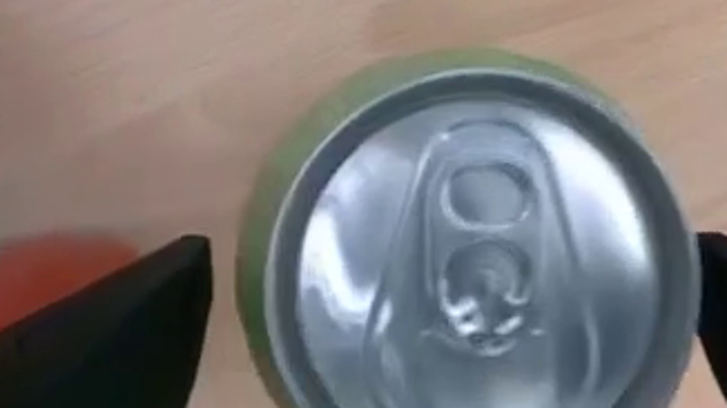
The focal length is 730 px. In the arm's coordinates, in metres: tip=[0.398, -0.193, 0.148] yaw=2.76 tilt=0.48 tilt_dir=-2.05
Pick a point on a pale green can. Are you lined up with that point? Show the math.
Pale green can: at (462, 277)
Spot straight below the gripper: (459, 260)
Offset right in the picture ≈ -0.002 m
Offset up in the picture ≈ -0.001 m
Picture right, in the arm's axes = (cos(yaw), sin(yaw)) = (cos(2.76), sin(2.76)) = (-0.928, 0.372)
Picture up, in the arm's axes = (-sin(yaw), cos(yaw)) = (-0.372, -0.928)
Move = offset right × picture right + offset up × picture up = -0.002 × (-0.928, 0.372) + (-0.001) × (-0.372, -0.928) = (0.002, 0.000) m
Goal = tip + move = (0.398, -0.193) + (0.002, 0.000) = (0.400, -0.193) m
Distance to move = √(0.002² + 0.000²) = 0.002 m
Lined up (within 0.02 m)? 0.002 < 0.02, so yes
